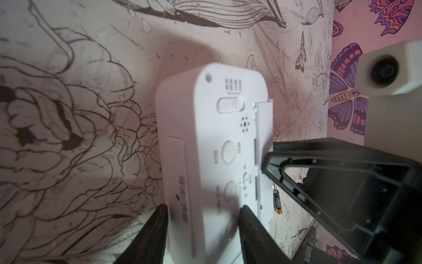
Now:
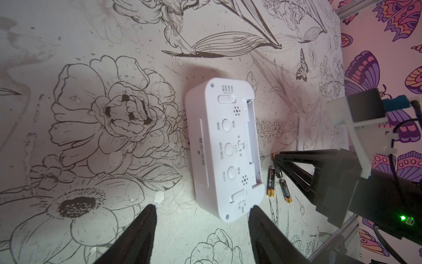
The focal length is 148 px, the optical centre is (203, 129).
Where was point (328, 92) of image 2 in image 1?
[318, 85]
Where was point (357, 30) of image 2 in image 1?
[348, 19]
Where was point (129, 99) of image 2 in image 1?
[16, 97]
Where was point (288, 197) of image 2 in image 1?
[279, 208]
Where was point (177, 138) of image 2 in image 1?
[140, 164]
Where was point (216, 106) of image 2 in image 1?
[213, 121]
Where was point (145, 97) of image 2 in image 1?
[64, 92]
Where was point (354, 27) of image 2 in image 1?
[346, 15]
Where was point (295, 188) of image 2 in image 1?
[284, 194]
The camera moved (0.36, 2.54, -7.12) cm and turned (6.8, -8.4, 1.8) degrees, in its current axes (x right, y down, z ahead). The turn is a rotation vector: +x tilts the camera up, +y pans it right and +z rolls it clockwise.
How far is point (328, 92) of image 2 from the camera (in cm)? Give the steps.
Same point in image 1: (318, 85)
Lens distortion: small
Corrected for the turn = (318, 85) rotated by (-6.8, 8.4, -1.8) degrees = (351, 95)
Parallax in x = 351 − 328 = 23 px
Pixels from centre = 351 − 203 = 148 px
Depth = (focal length × move right − pixels from centre × move ahead) ÷ parallax = (148 × 0.36 − 148 × (-7.12)) ÷ 23 = (53.28 − (-1053.76)) ÷ 23 = 1107.04 ÷ 23 = 48.1 cm
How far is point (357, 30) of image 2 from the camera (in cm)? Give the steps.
Same point in image 1: (348, 19)
Lens distortion: small, but non-square pixels can throw off triangulation
Depth by eye ≈ 58.2 cm
